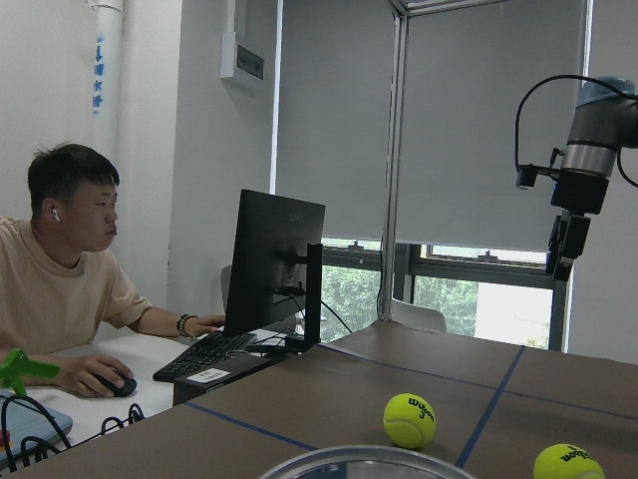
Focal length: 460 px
**Could you work out the distance between the point at (282, 239) and the operator at (71, 269)?**
1.8 feet

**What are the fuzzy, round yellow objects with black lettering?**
Tennis balls

**Is it the point at (390, 280) or the point at (173, 63) that's closer to the camera?**
the point at (390, 280)

**camera to the operator at (71, 269) distance pls**
3.9 feet

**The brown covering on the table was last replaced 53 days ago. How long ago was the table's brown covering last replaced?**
It was last replaced 53 days ago.

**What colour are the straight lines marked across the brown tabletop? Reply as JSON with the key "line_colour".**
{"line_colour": "blue"}

**If you stretched a string from the point at (125, 452) straight to the point at (254, 260), how long would it be?**
1.7 feet

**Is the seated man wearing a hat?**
No, the seated man's head is bare.

